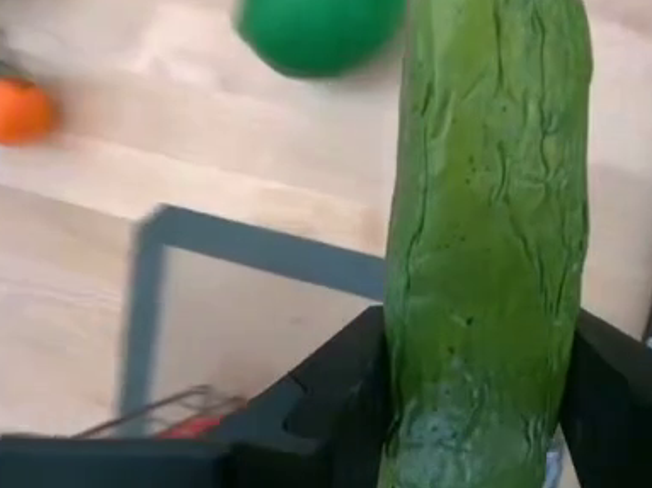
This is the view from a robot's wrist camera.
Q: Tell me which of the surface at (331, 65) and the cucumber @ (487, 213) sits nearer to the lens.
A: the cucumber @ (487, 213)
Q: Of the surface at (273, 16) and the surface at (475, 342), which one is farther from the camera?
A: the surface at (273, 16)
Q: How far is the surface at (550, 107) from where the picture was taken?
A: 7.4 centimetres
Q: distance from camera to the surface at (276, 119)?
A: 33.1 centimetres
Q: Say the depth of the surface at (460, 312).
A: 8.3 centimetres
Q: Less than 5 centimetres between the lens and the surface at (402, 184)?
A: no
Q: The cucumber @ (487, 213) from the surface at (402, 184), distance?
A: 1.4 centimetres
